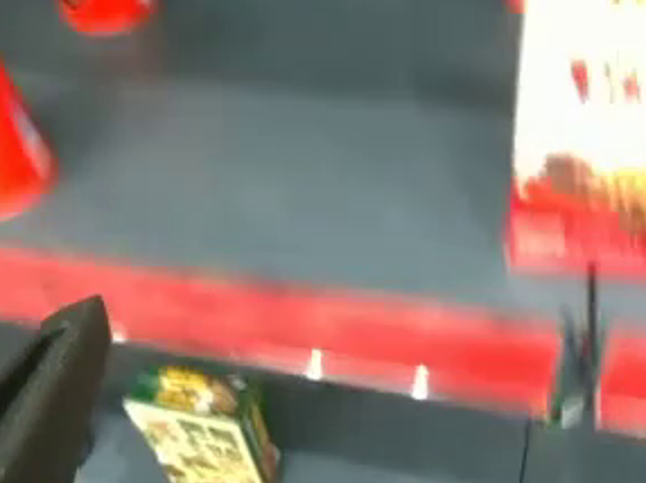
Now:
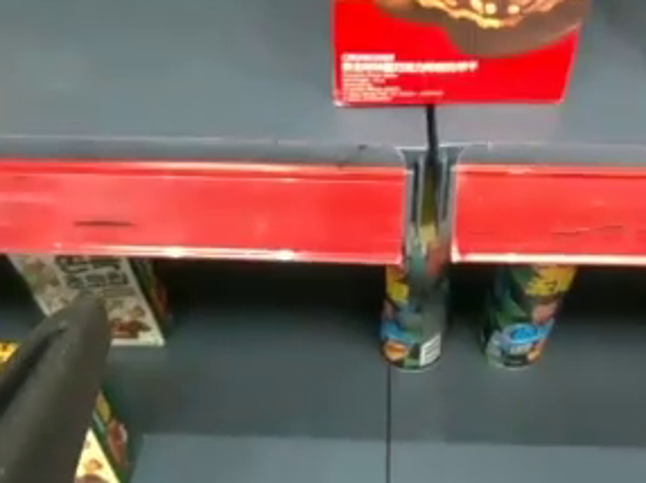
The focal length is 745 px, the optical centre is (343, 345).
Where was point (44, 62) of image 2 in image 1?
[252, 191]
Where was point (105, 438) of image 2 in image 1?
[259, 458]
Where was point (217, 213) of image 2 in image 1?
[385, 354]
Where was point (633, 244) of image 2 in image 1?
out of view
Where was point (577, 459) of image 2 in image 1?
out of view
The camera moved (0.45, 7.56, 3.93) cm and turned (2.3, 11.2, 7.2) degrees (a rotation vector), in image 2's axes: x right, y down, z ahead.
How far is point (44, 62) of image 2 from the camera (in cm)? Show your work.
Match in image 1: (252, 191)
Lens distortion: small
Without the rotation = (252, 191) rotated by (-2.3, -11.2, -7.2) degrees = (82, 238)
Shift in y = 238 − 62 = 176 px
Pixels from centre = 238 − 345 = -107 px
Depth = (focal length × move down − pixels from centre × move ahead) / shift = (745 × 7.56 − (-107) × 3.93) / 176 = (5632.2 − (-420.51)) / 176 = 6052.71 / 176 = 34.4 cm
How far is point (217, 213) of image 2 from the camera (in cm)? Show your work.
Match in image 1: (385, 354)
Lens distortion: small
Without the rotation = (385, 354) rotated by (-2.3, -11.2, -7.2) degrees = (242, 388)
Shift in y = 388 − 213 = 175 px
Pixels from centre = 388 − 345 = 43 px
Depth = (focal length × move down − pixels from centre × move ahead) / shift = (745 × 7.56 − 43 × 3.93) / 175 = (5632.2 − 168.99) / 175 = 5463.21 / 175 = 31.2 cm
